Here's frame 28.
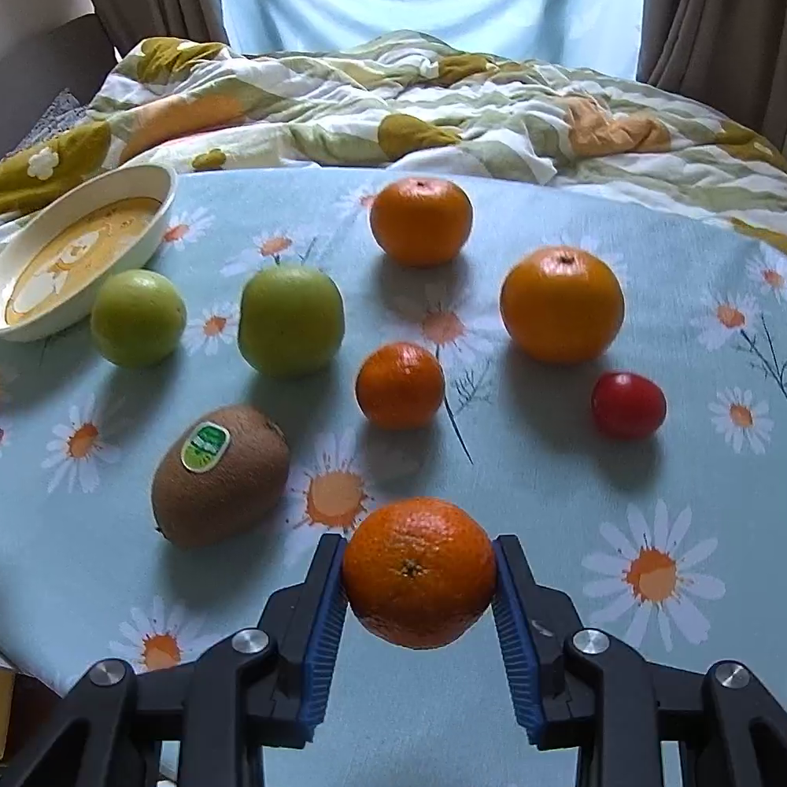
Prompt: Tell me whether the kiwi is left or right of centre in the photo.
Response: left

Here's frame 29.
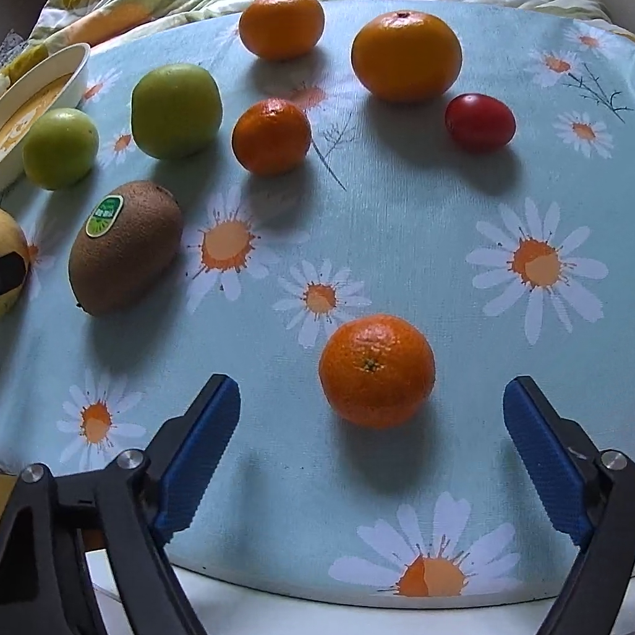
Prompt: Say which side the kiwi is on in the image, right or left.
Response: left

